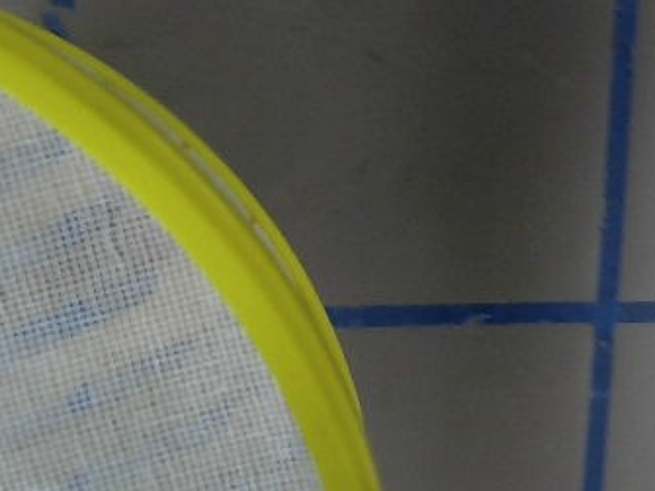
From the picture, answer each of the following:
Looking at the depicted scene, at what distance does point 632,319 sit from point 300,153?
0.17 meters

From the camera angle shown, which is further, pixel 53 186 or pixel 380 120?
pixel 380 120

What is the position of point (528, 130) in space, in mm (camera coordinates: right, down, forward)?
(87, -50, 399)

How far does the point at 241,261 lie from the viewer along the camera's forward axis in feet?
0.40

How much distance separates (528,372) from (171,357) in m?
0.29

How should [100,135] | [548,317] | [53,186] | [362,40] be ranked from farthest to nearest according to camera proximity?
1. [548,317]
2. [362,40]
3. [53,186]
4. [100,135]

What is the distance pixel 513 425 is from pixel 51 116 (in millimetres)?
344

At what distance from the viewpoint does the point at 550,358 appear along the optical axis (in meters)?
0.42

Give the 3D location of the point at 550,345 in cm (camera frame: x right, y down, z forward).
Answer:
(10.1, 4.5, 41.7)

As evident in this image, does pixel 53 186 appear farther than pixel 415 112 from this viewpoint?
No

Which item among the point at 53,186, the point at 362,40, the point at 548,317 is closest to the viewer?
the point at 53,186

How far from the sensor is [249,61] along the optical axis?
1.257ft

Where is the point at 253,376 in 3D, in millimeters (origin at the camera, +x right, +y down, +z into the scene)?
(-13, 22, 154)

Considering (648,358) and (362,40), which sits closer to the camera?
(362,40)

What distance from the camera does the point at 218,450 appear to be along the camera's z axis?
15.8 centimetres

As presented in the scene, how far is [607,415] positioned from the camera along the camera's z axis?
426 mm

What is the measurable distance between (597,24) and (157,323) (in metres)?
0.30

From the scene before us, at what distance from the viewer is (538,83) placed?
396 mm

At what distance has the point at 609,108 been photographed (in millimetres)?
401

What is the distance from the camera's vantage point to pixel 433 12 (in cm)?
38.7

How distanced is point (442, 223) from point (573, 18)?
4.06 inches

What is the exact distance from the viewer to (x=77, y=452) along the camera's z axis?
158mm

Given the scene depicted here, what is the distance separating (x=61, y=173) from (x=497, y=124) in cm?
27.9
